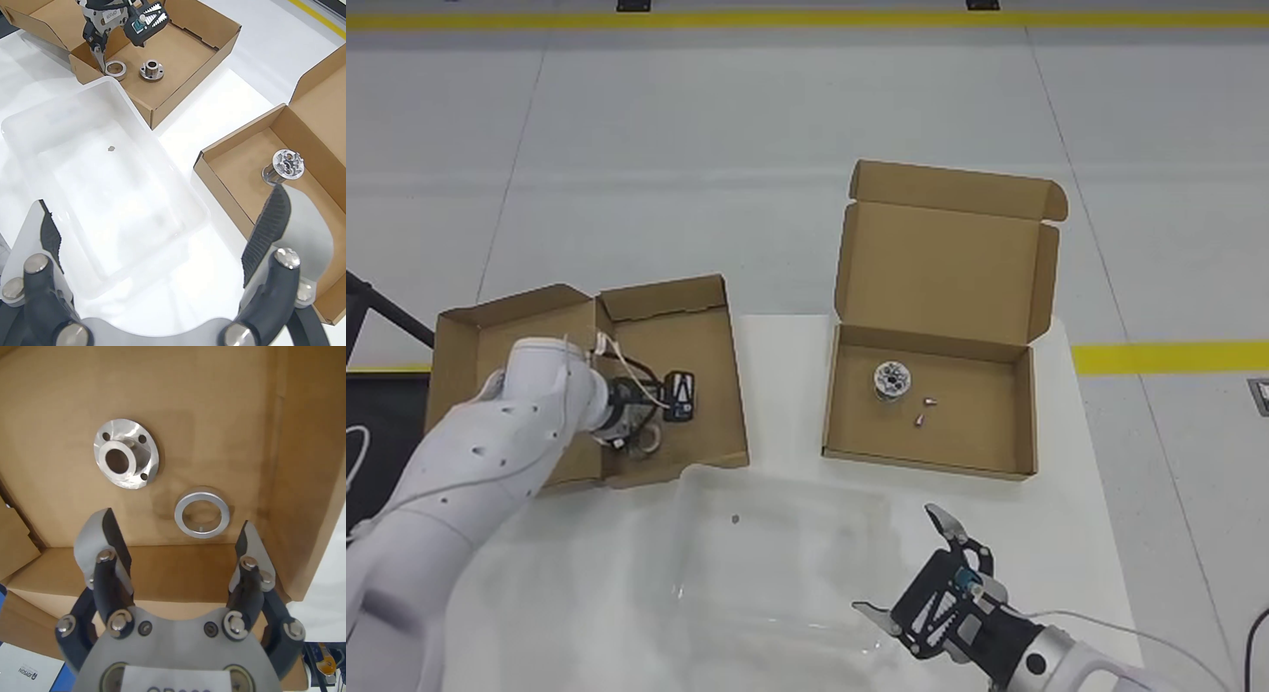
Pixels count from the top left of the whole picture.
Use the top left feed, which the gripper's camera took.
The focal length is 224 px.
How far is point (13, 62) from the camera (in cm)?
48.8
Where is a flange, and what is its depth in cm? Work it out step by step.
Location: (150, 70)
Endpoints: (143, 79), (160, 63)
Size in pixels = √((160 - 143)² + (79 - 63)²) = 23 px
Real size ≈ 4.9 cm
Distance = focal length · real size / size in pixels = 224 · 4.9 / 23 = 47.7 cm
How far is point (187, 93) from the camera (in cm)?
49.2
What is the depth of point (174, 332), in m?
0.34
